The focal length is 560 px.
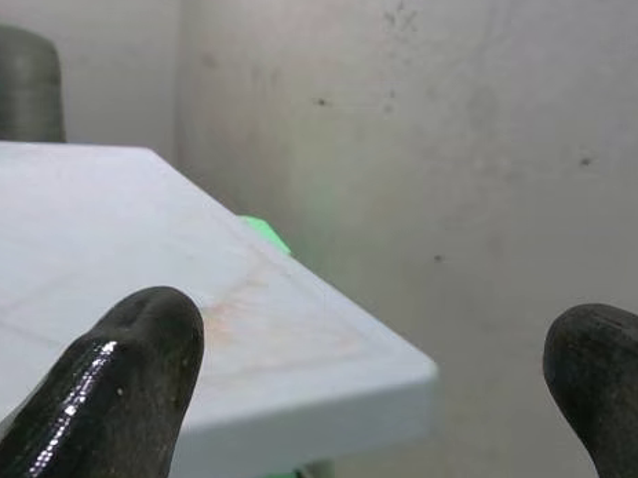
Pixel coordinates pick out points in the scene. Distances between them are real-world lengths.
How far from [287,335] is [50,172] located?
599 millimetres

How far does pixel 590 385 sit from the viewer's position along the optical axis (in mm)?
86

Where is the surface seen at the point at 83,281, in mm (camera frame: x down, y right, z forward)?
(31, -170, 409)

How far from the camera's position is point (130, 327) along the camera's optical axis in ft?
0.266

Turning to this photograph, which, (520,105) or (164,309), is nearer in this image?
(164,309)

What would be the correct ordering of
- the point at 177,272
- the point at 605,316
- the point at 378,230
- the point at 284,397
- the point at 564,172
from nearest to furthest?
1. the point at 605,316
2. the point at 284,397
3. the point at 177,272
4. the point at 564,172
5. the point at 378,230

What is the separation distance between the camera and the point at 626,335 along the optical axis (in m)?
0.080

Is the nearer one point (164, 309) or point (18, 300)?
point (164, 309)

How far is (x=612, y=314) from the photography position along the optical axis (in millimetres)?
88

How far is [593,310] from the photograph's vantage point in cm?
9.2

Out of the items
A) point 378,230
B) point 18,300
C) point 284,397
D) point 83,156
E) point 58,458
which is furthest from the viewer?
point 378,230

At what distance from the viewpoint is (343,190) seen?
0.956 meters

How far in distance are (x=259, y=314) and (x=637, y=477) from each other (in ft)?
1.017

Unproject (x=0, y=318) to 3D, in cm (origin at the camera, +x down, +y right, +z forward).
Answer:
(4.8, -18.9, 33.5)

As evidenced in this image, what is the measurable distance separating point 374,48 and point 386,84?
7.1cm

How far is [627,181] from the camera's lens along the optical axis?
0.534 metres

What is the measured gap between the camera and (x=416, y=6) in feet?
2.674

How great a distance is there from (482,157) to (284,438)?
20.63 inches

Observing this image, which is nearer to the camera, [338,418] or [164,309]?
[164,309]

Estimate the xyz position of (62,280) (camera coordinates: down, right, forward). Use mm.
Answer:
(30, -184, 407)

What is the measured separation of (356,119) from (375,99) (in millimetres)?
54

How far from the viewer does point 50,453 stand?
0.058 m
